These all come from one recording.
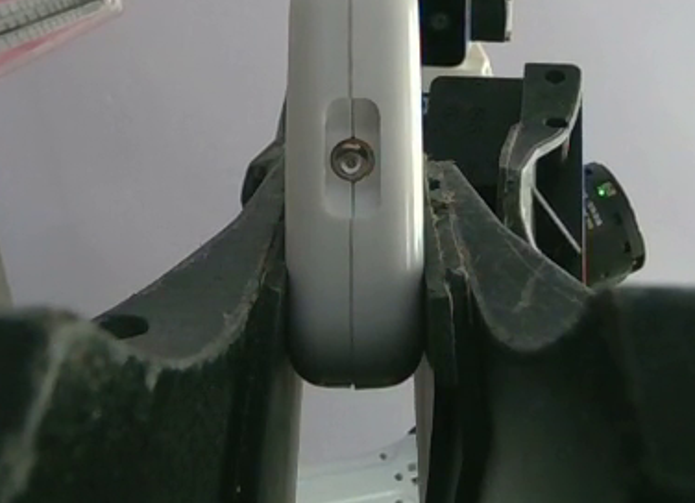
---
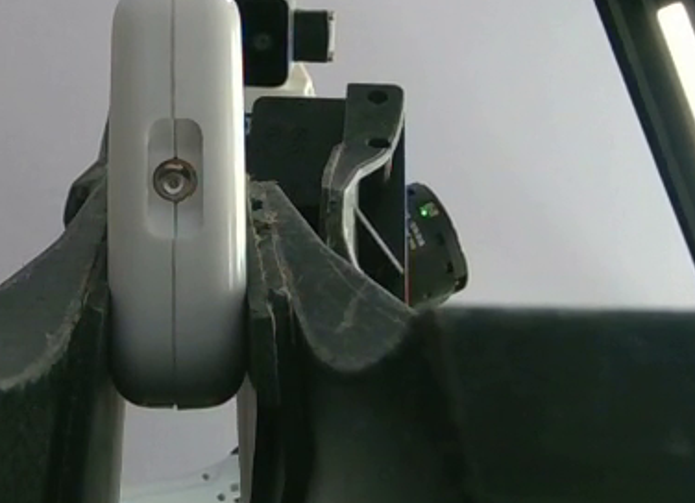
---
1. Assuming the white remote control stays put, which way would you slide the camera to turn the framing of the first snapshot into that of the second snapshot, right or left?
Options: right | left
right
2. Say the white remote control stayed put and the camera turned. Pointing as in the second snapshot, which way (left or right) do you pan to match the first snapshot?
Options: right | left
left
